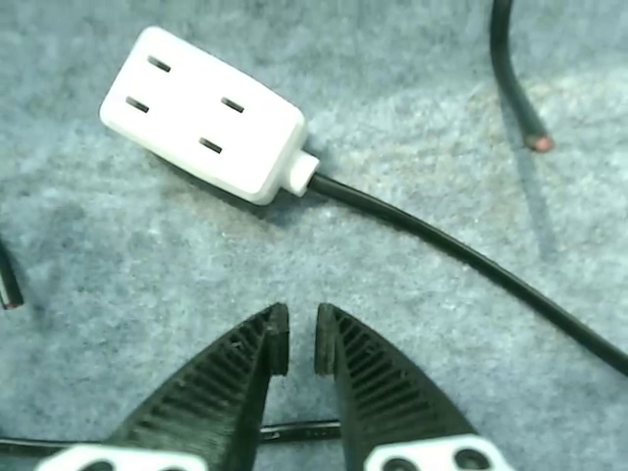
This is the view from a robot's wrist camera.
Report the depth value at pixel x=606, y=191.
About 12.5 cm.

What's the camera's distance to pixel x=436, y=169?
About 13.0 cm.

what's the real distance pixel x=594, y=121 to pixel x=479, y=65
About 3.6 cm.

How distant is pixel x=436, y=169 from pixel x=499, y=85?
About 3.0 cm.

If I'm looking through this camera, how far away is pixel x=85, y=237?
About 13.9 cm.

